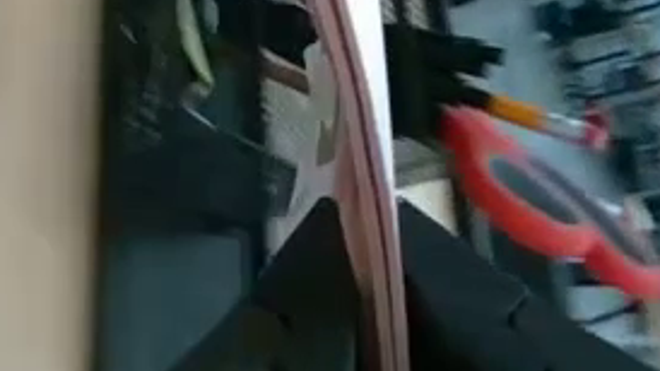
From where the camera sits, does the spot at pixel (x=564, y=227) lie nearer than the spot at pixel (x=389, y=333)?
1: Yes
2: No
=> 2
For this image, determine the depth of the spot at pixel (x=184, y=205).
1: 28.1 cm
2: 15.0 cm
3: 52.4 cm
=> 1
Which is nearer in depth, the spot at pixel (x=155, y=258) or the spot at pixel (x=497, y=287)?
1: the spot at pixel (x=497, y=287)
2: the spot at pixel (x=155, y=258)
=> 1
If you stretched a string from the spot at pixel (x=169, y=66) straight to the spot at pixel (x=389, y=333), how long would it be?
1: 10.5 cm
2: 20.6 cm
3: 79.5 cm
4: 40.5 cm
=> 2
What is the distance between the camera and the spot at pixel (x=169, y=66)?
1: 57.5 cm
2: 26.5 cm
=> 2
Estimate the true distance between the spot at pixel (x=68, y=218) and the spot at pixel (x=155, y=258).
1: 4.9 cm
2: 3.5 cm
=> 2
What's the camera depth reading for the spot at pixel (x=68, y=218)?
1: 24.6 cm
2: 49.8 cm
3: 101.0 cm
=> 1
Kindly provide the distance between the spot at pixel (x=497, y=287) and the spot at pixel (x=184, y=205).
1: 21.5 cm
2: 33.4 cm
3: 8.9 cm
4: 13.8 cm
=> 1
